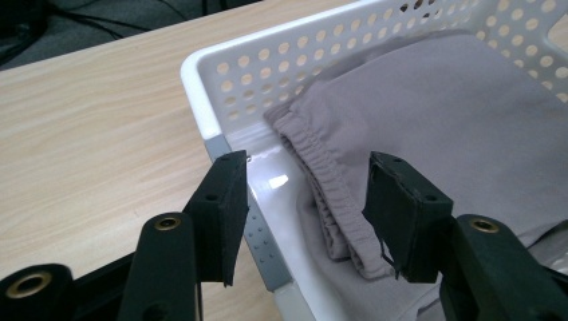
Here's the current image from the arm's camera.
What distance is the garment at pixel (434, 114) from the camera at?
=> The camera is 23 cm from the garment at pixel (434, 114).
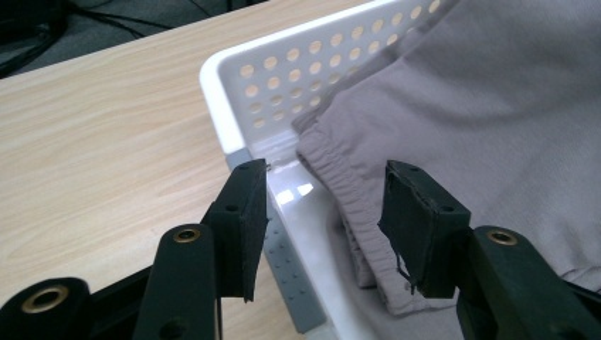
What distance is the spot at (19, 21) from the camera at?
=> The camera is 122 cm from the spot at (19, 21).
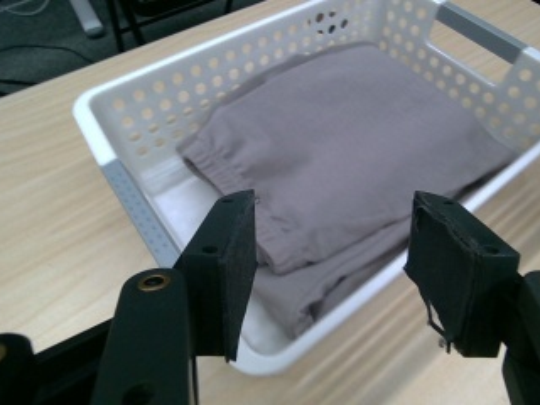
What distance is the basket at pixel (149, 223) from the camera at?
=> The camera is 19 cm from the basket at pixel (149, 223).
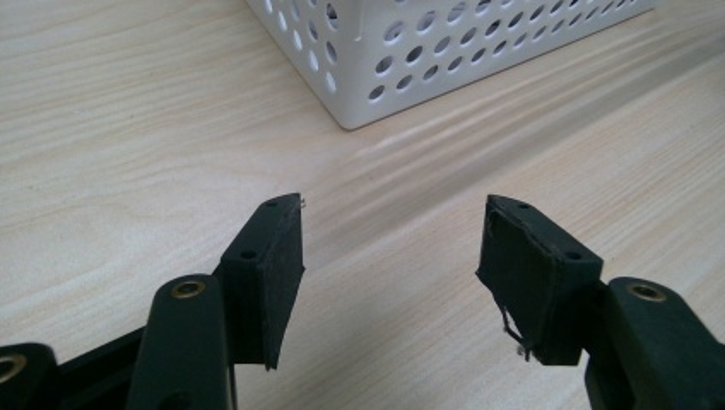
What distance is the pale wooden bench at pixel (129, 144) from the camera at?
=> The camera is 16 cm from the pale wooden bench at pixel (129, 144).
